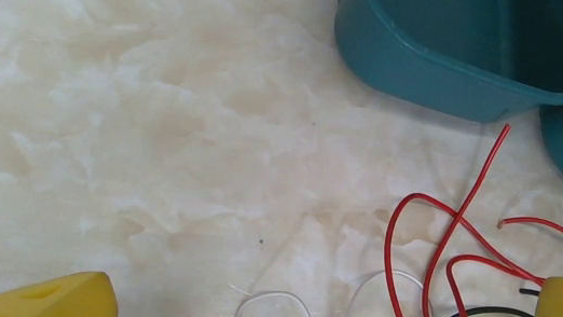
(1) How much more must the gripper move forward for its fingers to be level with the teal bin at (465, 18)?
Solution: 259 mm
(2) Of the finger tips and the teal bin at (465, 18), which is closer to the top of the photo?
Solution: the teal bin at (465, 18)
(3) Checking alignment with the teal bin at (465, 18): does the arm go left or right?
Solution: right
